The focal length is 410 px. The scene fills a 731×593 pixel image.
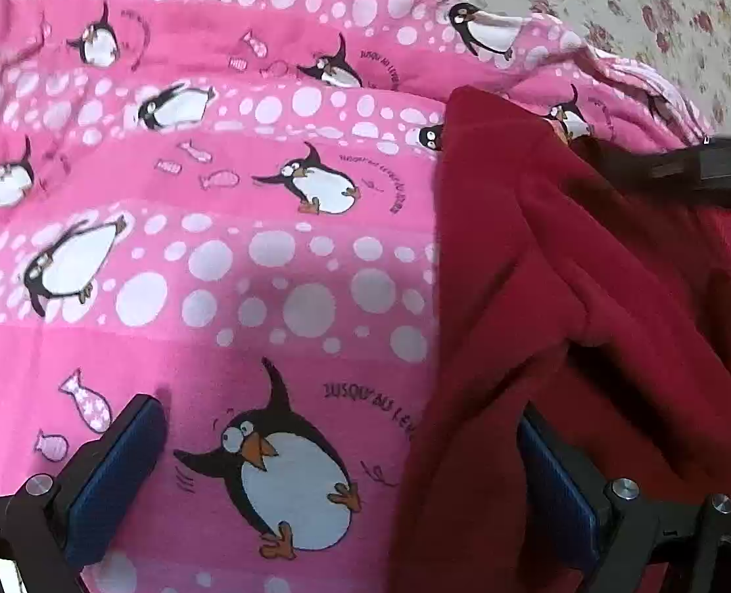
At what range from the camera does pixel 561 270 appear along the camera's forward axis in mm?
145

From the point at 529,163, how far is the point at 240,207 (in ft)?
0.47

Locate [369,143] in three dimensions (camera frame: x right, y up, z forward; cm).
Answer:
(0.4, 9.2, 23.3)

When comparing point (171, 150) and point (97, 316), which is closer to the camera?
point (97, 316)

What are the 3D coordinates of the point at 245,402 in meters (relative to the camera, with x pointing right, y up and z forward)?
(-0.036, -0.033, 0.118)

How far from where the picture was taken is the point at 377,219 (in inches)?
7.24

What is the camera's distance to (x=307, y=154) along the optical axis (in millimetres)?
213

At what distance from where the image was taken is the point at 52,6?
18.6 cm

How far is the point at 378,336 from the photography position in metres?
0.14

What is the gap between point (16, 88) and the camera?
17.1 cm

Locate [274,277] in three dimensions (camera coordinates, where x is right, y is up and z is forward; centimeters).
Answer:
(-3.4, 0.7, 14.9)

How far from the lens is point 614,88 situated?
260 mm

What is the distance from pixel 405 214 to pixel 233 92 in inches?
6.00

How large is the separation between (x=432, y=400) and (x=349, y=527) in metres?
0.04

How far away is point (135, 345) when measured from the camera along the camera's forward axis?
4.69 inches

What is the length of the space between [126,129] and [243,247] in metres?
0.14

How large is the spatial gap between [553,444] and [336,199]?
0.14 meters

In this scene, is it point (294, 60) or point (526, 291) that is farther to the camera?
point (294, 60)

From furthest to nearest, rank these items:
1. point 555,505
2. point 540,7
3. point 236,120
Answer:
point 540,7
point 236,120
point 555,505

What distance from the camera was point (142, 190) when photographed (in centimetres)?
16.5

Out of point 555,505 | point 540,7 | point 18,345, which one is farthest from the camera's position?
point 540,7

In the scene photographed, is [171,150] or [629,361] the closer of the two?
[629,361]

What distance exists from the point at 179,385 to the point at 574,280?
0.14 meters
